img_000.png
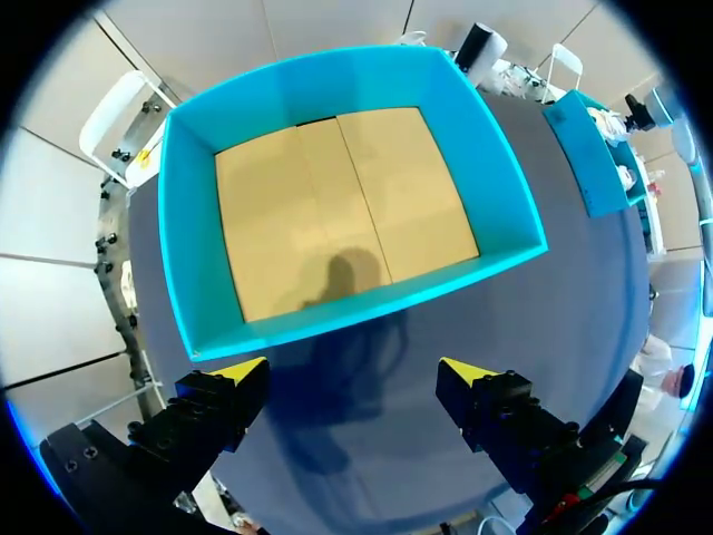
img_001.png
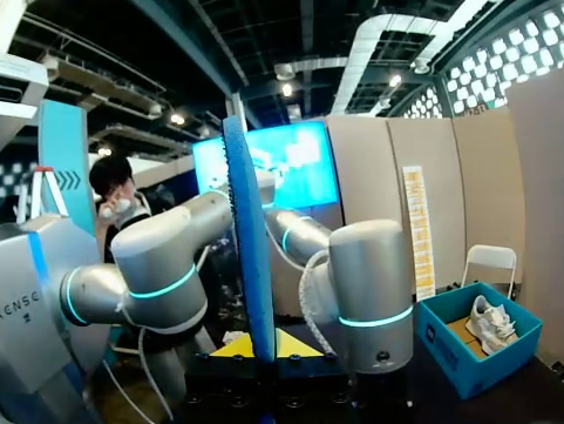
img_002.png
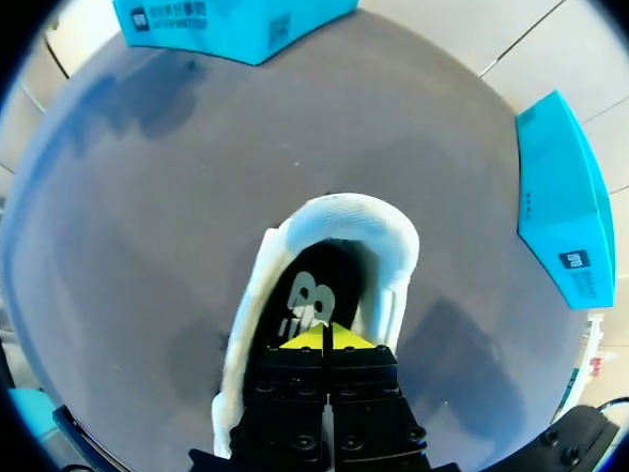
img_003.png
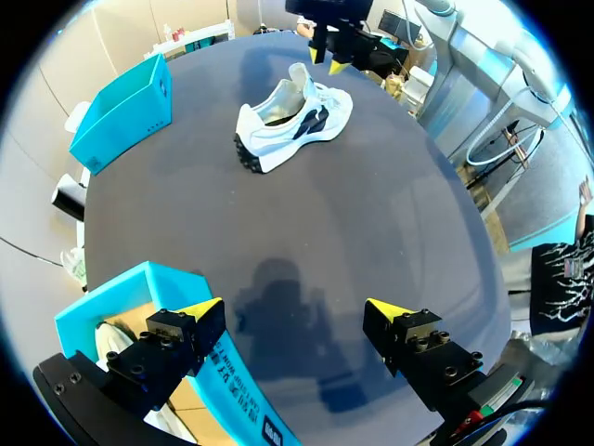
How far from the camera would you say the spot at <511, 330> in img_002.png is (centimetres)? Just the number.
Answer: 19.7
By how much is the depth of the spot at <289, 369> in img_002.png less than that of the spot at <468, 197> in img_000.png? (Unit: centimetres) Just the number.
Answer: 23.1
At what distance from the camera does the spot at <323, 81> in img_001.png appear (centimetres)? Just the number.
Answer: 538.1
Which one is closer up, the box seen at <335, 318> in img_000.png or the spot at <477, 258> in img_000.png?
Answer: box seen at <335, 318> in img_000.png
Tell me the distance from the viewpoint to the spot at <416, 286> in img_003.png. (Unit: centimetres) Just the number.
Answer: 29.3
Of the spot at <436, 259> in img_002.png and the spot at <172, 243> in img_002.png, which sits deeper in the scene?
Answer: spot at <436, 259> in img_002.png
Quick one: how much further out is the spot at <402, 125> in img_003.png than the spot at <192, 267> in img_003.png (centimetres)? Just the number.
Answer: 13.9
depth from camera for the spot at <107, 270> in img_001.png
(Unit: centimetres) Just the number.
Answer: 35.0
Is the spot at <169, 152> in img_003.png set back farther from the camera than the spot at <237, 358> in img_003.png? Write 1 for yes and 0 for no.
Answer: 1
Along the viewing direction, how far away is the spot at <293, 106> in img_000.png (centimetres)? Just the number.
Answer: 26.8
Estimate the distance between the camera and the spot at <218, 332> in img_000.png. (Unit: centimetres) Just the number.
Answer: 22.4
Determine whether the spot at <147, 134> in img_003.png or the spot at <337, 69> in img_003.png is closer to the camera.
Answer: spot at <337, 69> in img_003.png
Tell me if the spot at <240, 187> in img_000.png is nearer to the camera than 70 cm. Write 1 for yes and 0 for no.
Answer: 1
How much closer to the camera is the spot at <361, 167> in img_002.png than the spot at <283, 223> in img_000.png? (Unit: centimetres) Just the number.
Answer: 11.2
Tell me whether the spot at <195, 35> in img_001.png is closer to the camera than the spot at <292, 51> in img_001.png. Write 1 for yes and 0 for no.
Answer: 1
